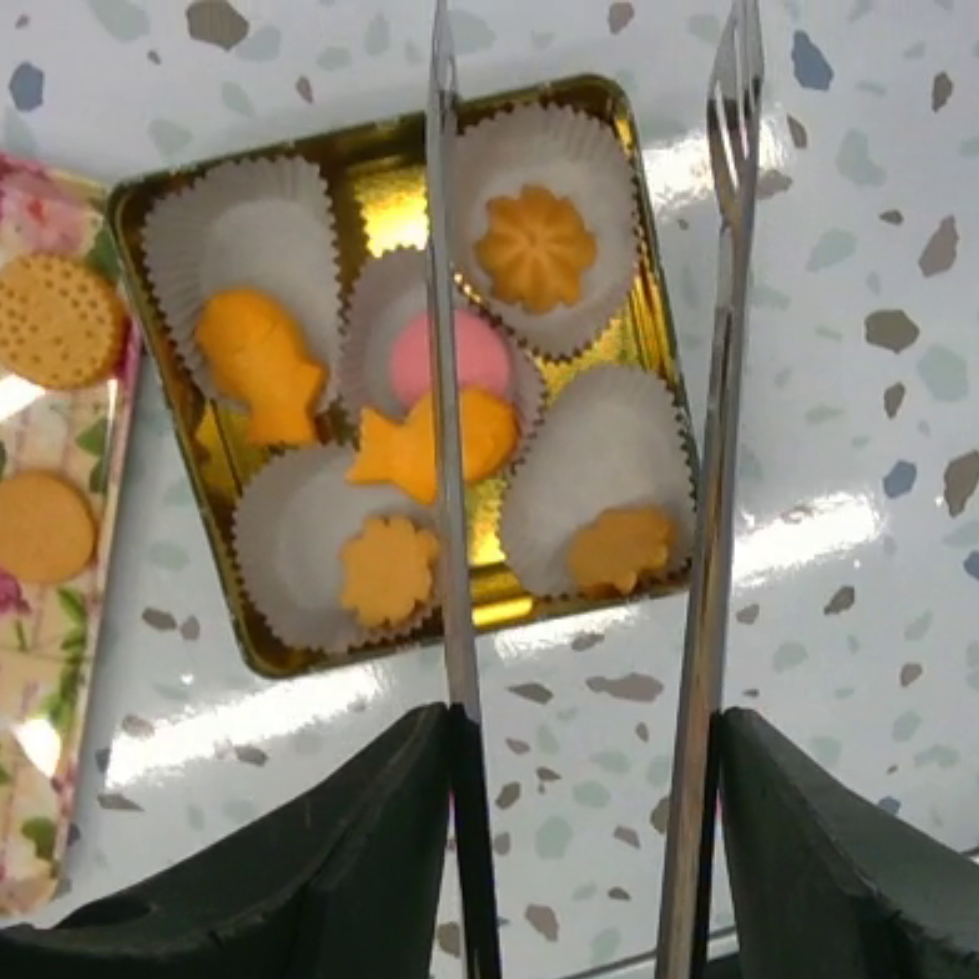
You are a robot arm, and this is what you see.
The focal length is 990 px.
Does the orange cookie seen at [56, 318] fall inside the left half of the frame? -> yes
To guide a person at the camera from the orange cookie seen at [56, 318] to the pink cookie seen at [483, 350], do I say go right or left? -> right
